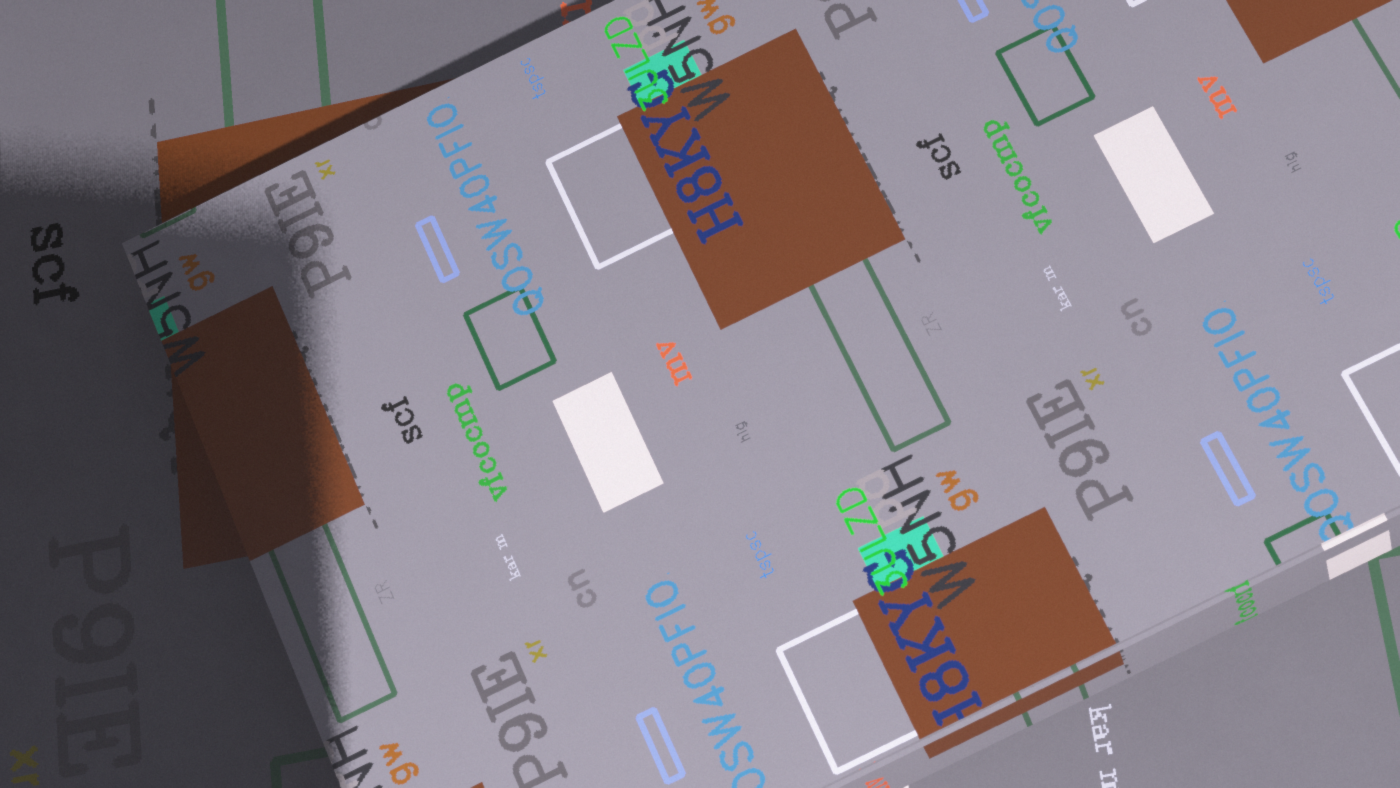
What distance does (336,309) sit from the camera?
0.681 m

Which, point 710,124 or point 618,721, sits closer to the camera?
point 618,721

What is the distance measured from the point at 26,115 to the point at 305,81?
0.183 ft

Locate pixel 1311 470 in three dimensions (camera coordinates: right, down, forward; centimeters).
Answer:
(10.1, 1.3, 62.9)

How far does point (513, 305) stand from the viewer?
673 mm

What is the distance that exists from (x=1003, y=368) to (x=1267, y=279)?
0.154 feet

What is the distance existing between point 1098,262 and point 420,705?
13.8 cm

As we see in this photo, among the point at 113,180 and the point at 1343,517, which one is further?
the point at 113,180

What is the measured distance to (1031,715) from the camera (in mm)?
633

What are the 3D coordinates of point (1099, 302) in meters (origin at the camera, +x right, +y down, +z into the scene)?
(0.068, -0.016, 0.649)

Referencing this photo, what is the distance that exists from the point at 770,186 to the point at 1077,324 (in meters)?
0.062

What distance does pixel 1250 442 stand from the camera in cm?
63.3

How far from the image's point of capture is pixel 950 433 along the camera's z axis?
0.645 m

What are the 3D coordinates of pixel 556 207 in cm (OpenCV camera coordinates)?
(-2.6, -3.3, 67.9)

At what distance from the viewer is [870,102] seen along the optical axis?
674 mm

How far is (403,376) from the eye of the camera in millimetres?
672

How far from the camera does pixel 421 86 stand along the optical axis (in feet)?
2.338

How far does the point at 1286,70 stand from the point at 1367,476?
7.7 centimetres

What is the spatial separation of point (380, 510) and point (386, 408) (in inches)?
0.76

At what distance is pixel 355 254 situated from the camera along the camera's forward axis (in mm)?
684
